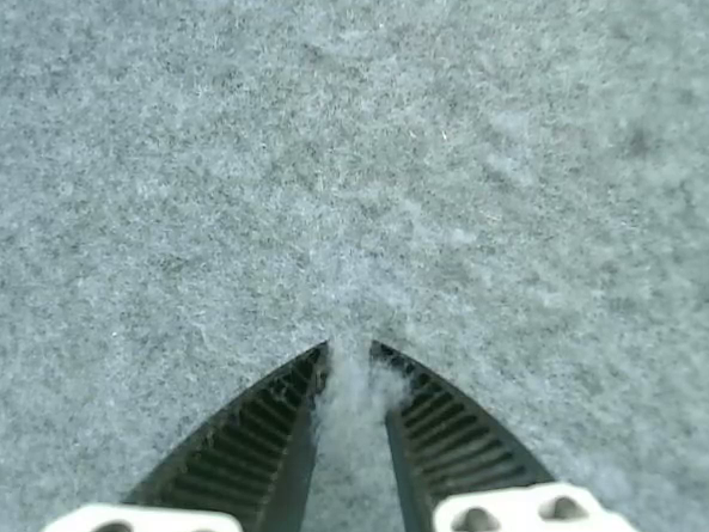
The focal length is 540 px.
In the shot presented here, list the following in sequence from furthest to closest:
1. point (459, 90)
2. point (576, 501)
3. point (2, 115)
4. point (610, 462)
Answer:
point (2, 115), point (459, 90), point (610, 462), point (576, 501)

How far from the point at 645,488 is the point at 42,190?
186 mm

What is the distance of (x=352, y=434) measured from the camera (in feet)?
0.454

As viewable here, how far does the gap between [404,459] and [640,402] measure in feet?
0.223

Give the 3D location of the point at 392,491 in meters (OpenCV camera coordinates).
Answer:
(0.010, 0.057, 0.135)

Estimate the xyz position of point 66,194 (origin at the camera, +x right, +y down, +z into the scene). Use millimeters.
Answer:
(-88, -22, 168)

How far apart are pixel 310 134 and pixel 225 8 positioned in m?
0.051

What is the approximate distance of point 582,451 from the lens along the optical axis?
12.9 centimetres

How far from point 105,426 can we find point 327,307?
0.071 meters

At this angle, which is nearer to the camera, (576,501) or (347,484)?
(576,501)

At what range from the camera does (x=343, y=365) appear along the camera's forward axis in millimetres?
142

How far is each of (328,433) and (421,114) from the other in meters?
0.090

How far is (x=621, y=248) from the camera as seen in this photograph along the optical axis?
0.135m

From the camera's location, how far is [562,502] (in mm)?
76

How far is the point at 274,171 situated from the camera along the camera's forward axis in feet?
0.512

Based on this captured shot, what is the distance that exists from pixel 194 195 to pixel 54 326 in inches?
2.23

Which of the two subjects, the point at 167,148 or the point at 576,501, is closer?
the point at 576,501

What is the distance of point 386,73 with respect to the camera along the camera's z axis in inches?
6.11

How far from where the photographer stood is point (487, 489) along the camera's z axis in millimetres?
84

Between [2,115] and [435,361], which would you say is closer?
[435,361]

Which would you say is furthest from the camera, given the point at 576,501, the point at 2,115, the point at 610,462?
the point at 2,115

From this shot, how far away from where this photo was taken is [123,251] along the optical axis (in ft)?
0.528

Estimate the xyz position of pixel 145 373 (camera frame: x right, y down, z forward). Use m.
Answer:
(-0.059, 0.030, 0.154)
